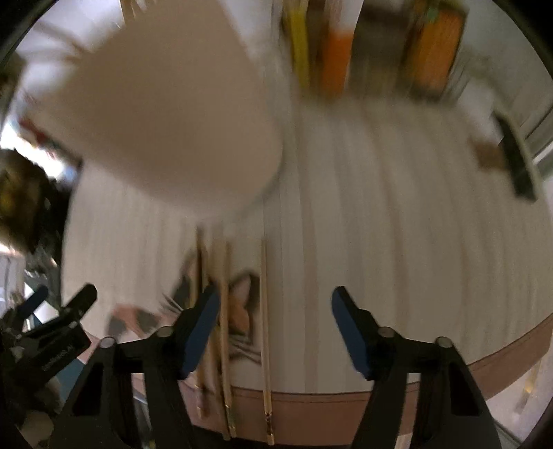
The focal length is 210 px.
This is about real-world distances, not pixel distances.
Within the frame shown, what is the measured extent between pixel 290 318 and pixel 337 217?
10.3cm

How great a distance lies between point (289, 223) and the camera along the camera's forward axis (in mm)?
202

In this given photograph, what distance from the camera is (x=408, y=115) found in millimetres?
191

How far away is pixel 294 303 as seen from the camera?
7.43 inches

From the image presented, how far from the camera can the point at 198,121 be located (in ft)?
0.330

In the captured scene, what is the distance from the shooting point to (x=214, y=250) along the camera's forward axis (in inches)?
8.40

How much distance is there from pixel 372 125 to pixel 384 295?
0.179 metres

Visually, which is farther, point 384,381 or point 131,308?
point 131,308

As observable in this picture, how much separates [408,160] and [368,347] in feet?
0.649

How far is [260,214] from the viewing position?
0.209 meters

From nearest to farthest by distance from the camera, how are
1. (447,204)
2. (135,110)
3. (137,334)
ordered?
(135,110), (447,204), (137,334)

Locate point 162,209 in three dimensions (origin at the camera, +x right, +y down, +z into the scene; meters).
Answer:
(-0.139, -0.031, 0.237)

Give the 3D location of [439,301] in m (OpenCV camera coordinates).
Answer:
(0.160, 0.065, 0.157)

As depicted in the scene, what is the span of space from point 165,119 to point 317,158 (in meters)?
0.156

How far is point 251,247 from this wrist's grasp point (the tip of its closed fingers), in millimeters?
84

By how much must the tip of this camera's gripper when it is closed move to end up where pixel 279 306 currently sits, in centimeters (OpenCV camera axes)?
(0.2, 3.0, 6.2)

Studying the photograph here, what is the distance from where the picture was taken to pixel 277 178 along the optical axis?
0.695ft

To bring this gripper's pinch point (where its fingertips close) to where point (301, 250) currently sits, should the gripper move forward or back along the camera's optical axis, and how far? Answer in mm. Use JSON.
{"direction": "forward", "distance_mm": 66}

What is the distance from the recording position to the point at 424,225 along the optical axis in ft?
0.566

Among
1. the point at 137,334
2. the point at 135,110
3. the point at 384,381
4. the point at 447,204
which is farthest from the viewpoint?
the point at 137,334

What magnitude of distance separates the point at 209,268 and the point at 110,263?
0.183 metres

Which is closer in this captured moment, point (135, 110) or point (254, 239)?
point (135, 110)

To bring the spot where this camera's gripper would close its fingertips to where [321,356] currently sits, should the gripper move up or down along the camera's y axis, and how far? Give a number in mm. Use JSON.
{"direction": "down", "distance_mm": 78}

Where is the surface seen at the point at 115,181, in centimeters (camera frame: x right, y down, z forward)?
(-26.3, -8.7, 27.1)

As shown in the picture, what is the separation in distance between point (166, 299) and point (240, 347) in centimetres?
10.2

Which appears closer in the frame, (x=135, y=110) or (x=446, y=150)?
(x=135, y=110)

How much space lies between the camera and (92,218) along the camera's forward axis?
275mm
